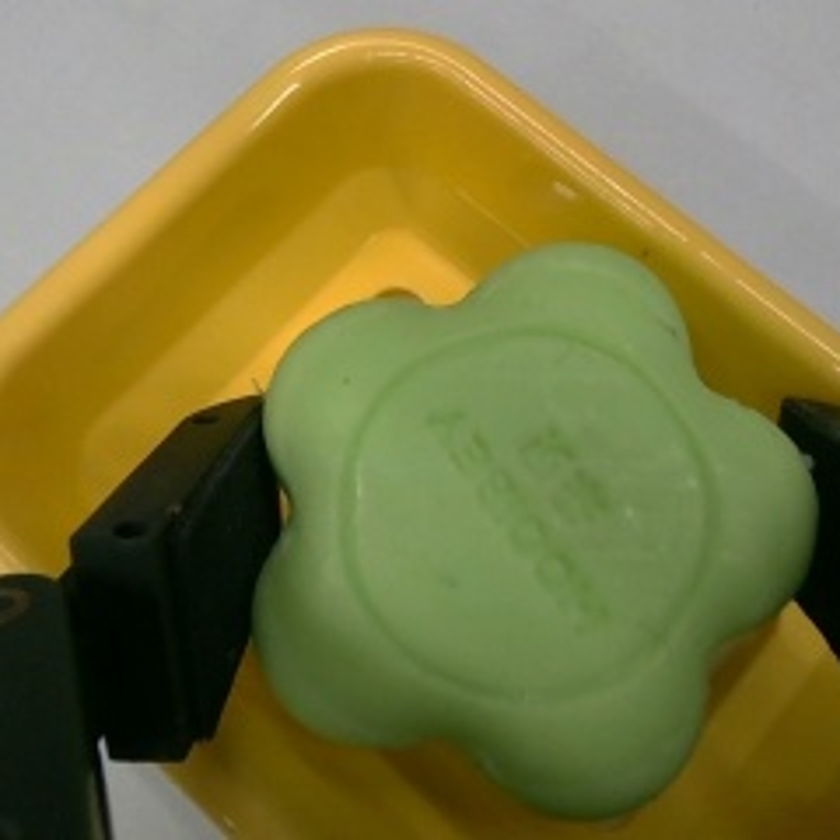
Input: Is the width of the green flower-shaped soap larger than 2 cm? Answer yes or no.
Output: Yes.
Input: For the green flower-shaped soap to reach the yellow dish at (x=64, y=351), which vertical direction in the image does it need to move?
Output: Up.
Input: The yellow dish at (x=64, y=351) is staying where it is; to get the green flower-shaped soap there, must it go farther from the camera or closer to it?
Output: Farther.
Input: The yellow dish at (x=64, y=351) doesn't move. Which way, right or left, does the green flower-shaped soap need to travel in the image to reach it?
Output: Left.
